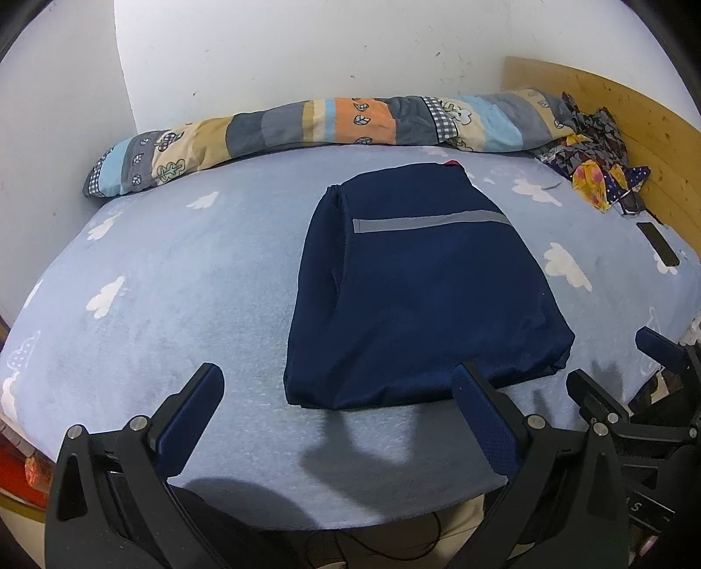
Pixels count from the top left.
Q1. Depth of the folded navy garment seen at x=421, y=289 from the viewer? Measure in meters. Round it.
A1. 0.22 m

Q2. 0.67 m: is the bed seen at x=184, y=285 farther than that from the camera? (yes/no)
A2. no

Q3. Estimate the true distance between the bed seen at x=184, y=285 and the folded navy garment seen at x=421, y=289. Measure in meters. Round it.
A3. 0.28 m

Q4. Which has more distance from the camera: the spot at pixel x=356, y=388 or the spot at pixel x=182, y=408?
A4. the spot at pixel x=356, y=388

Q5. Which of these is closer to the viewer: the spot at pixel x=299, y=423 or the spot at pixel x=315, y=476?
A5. the spot at pixel x=315, y=476

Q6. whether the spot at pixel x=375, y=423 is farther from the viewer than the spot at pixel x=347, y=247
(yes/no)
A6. no

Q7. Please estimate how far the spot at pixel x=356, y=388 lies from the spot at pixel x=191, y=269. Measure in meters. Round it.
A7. 0.28 m

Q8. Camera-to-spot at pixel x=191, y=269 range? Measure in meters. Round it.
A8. 0.33 m

